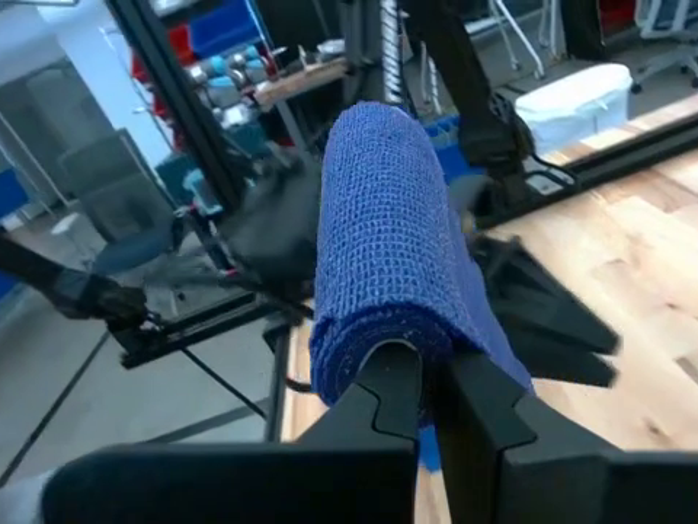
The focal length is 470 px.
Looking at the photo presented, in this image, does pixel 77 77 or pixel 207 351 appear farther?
pixel 77 77

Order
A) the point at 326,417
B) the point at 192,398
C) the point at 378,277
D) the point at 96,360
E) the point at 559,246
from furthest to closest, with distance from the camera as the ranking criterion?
the point at 96,360 > the point at 192,398 > the point at 559,246 > the point at 378,277 > the point at 326,417

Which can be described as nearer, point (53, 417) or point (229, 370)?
point (229, 370)

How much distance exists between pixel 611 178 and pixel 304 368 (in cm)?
49.2

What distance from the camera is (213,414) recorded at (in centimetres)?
196.9

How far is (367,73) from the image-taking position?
1.225 feet

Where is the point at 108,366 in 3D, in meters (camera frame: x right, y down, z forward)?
(-1.353, 0.588, 2.739)

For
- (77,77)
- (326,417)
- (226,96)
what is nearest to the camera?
(326,417)

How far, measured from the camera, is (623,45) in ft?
12.02

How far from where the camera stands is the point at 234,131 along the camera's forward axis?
2.37 m

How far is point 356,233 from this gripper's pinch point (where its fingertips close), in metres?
0.03

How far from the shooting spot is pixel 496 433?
0.199 feet

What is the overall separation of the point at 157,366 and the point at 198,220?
787mm

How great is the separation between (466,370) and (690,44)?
408.4cm

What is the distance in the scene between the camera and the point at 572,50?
4.10m

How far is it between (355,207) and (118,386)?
8.975 ft

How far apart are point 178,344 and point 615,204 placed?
0.65m

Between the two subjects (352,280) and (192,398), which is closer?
(352,280)

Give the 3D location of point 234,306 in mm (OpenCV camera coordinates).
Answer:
(-174, 68, 737)

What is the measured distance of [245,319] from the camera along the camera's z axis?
712 millimetres

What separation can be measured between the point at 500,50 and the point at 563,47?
62.9cm

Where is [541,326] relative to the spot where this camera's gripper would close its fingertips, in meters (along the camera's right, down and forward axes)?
(0.084, 0.015, 0.133)

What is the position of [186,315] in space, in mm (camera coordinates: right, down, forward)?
(-257, 85, 768)

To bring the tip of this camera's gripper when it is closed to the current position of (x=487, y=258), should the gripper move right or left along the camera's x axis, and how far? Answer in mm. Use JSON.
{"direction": "right", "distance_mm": 62}

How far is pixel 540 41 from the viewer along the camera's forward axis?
14.973 ft

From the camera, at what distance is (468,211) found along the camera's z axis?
0.26m

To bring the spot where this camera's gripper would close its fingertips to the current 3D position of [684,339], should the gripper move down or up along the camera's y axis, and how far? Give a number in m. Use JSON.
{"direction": "down", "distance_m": 0.048}
